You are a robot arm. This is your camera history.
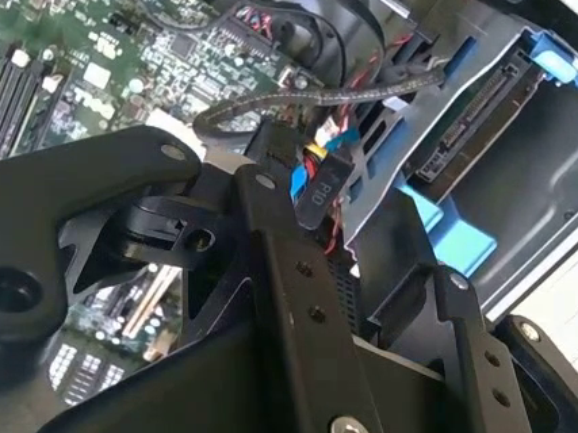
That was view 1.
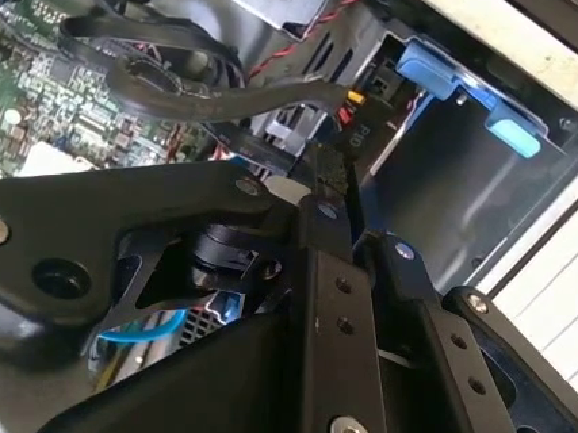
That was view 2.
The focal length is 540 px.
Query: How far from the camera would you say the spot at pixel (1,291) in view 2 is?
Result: The depth of the spot at pixel (1,291) in view 2 is 6.6 centimeters.
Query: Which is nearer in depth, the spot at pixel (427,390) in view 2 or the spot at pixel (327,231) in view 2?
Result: In the comparison between the spot at pixel (427,390) in view 2 and the spot at pixel (327,231) in view 2, the closer to the camera is the spot at pixel (427,390) in view 2.
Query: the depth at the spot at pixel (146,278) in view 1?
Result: Along the camera's viewing axis, the spot at pixel (146,278) in view 1 is 39.9 centimeters out.
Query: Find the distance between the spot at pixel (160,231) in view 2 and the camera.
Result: The spot at pixel (160,231) in view 2 has a depth from the camera of 9.3 centimeters.
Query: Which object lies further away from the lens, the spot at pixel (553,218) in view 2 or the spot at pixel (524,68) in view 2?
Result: Between the spot at pixel (553,218) in view 2 and the spot at pixel (524,68) in view 2, the one lying at greater depth is the spot at pixel (553,218) in view 2.
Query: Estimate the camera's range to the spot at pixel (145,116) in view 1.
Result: The estimated depth of the spot at pixel (145,116) in view 1 from the camera is 34.3 centimeters.
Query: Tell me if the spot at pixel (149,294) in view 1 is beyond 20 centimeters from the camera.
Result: Yes
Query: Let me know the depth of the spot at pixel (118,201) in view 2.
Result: Looking through the camera, the spot at pixel (118,201) in view 2 is about 8.9 centimeters away.
